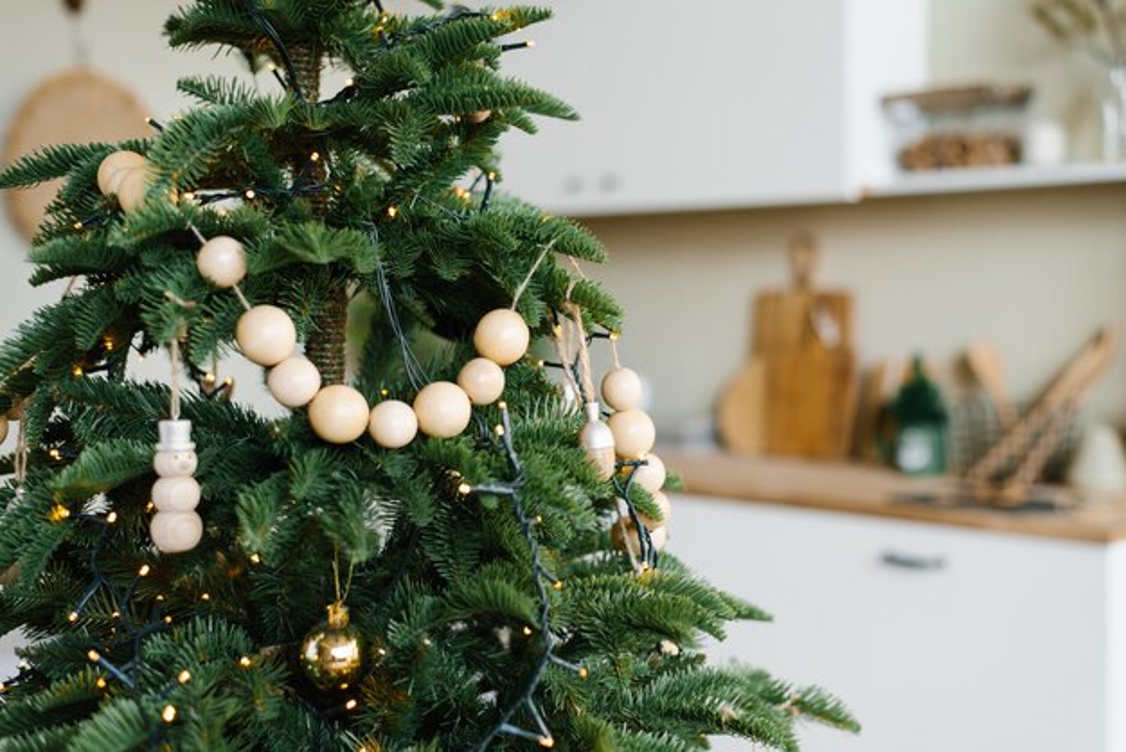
- max dimension of the wooden snowman ornament at (175, 490): 3 inches
- grip width for the wooden snowman ornament at (175, 490): 1 inch
- the shiny gold bauble depth (from camera): 47 inches
- sensor-to-wooden snowman ornament at (175, 490) distance: 46 inches
